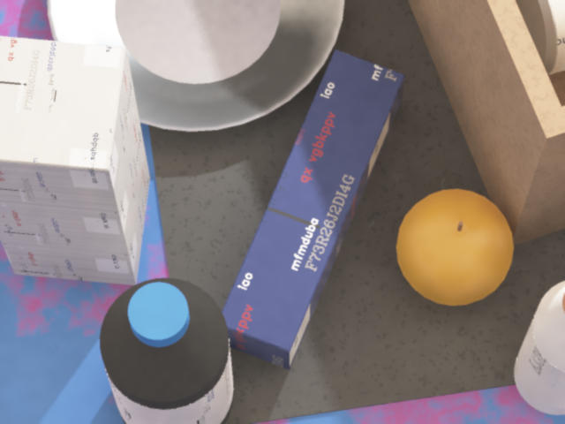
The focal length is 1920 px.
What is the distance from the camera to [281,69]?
1170 millimetres

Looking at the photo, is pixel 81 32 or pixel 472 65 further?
pixel 81 32

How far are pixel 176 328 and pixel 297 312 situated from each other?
0.147 m

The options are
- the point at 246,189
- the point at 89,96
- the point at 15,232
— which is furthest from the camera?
the point at 246,189

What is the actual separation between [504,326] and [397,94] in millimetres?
151

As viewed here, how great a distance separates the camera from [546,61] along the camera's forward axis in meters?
1.100

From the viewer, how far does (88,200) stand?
1.004 m

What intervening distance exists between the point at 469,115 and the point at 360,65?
0.071 metres

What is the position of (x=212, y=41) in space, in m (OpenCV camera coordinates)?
(-0.043, -0.105, 1.185)

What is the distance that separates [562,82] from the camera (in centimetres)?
117.7

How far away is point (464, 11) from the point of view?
1.066 metres

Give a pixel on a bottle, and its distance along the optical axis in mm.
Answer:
[168, 354], 974 mm

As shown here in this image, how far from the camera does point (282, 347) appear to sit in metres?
1.081

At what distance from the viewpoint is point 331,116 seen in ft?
3.707

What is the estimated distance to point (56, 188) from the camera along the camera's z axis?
993mm

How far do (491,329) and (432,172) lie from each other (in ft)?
0.341

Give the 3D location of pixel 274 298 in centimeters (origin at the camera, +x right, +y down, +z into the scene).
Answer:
(-0.5, 4.9, 109.1)

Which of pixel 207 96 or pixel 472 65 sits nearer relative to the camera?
pixel 472 65
